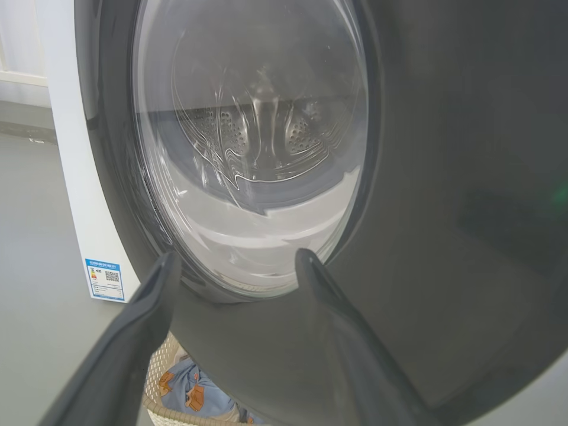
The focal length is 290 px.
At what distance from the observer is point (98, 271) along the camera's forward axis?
528 mm

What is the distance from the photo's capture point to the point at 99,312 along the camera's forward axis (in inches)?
22.33

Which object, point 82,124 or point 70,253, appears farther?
point 70,253

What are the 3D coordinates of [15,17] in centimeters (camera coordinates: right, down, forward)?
(-102.1, -75.7, 98.5)

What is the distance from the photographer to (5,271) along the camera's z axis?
0.584 meters

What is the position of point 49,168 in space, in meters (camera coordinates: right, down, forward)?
(-0.877, -0.171, 0.991)

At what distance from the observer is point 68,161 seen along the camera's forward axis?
1.356 feet

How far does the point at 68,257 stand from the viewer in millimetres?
668

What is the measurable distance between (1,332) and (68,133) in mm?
425

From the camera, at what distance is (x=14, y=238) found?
0.674 meters

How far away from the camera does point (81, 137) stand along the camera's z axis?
0.394 m

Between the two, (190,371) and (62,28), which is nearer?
(62,28)

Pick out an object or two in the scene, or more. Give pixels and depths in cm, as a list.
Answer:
- blue label [105,280]: 53.8 cm

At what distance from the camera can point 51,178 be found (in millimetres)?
942

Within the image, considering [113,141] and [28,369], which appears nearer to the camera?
[113,141]

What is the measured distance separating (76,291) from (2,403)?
0.246 m

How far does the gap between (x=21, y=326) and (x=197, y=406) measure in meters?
0.403

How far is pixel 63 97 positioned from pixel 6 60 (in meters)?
1.183
